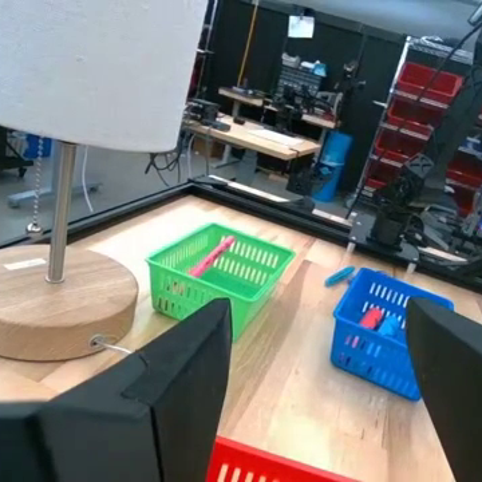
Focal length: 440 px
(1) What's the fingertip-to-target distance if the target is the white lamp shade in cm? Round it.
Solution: 24 centimeters
